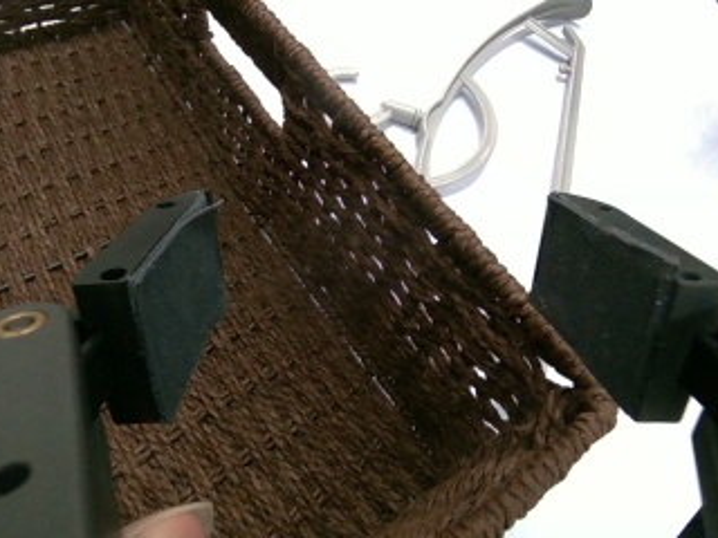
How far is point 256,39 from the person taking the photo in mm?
183

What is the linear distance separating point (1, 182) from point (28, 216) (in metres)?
0.03

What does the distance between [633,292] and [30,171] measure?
29.2 centimetres

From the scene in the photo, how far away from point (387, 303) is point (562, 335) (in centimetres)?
9.1

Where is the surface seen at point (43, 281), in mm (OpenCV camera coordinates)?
(-151, 6, 228)

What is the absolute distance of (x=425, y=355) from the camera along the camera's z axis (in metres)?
0.18

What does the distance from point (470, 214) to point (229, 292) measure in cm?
15.1

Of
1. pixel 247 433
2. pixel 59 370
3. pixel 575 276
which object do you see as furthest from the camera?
pixel 247 433

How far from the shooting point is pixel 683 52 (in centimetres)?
44.5

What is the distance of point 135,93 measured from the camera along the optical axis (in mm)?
302

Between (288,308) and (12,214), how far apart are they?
0.15m

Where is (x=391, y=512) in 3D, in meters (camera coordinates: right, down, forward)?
(0.013, 0.101, 0.202)

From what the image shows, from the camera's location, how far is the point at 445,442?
0.20 m

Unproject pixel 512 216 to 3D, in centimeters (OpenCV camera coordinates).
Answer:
(9.6, -3.3, 30.5)

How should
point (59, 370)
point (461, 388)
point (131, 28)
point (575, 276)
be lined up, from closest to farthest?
point (59, 370) < point (575, 276) < point (461, 388) < point (131, 28)

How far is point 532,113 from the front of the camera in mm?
361

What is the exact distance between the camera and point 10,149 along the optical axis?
26.5 centimetres

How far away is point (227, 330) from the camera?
0.23 metres

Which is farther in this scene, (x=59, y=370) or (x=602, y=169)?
(x=602, y=169)

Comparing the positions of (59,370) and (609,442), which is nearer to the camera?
(59,370)

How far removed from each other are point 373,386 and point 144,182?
168 mm

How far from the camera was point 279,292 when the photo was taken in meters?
0.25

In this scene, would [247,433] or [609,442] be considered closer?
[247,433]
